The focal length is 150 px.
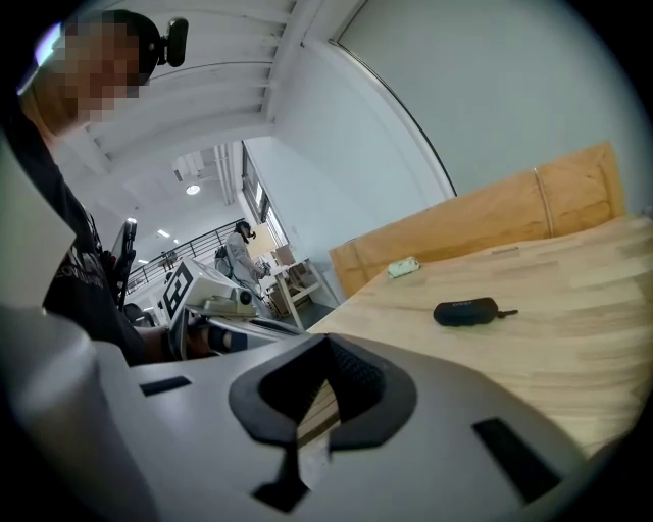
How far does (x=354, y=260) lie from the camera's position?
4.174 feet

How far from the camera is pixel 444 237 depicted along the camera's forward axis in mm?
648

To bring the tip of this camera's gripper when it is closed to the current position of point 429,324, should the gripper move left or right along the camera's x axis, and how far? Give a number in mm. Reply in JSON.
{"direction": "right", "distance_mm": 288}

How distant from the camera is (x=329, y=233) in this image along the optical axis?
1.56m

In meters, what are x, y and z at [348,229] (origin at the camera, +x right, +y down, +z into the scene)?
(0.192, -0.233, 1.297)

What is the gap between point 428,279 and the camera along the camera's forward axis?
0.57 metres

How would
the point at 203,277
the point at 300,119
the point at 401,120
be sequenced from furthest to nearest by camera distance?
1. the point at 300,119
2. the point at 401,120
3. the point at 203,277

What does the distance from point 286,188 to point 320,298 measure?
5.104 feet

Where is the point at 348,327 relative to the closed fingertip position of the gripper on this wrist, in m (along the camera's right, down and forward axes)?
(0.091, 0.212, 0.436)

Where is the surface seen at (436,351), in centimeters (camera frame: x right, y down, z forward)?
(24.5, 21.0, 26.8)

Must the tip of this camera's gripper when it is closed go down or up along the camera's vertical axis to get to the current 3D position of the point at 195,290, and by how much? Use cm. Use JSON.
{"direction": "up", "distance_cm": 2.0}

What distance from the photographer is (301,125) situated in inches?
45.40

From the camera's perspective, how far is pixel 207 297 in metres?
0.14

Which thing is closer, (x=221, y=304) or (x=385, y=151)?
(x=221, y=304)

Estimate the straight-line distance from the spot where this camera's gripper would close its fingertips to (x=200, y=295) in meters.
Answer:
0.12

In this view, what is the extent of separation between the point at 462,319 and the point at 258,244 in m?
3.22

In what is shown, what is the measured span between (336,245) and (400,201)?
2.674 ft

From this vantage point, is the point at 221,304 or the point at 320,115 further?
the point at 320,115

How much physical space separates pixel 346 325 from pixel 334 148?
3.858ft

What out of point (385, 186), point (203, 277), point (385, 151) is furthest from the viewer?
point (385, 186)

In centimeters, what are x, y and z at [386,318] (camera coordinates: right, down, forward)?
(20.5, 21.0, 48.4)

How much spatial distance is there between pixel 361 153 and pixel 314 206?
78.2 cm

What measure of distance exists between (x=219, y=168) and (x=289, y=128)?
4.15m

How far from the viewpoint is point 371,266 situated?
113.9 centimetres

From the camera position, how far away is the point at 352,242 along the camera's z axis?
122.7cm

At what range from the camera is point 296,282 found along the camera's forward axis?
7.786 feet
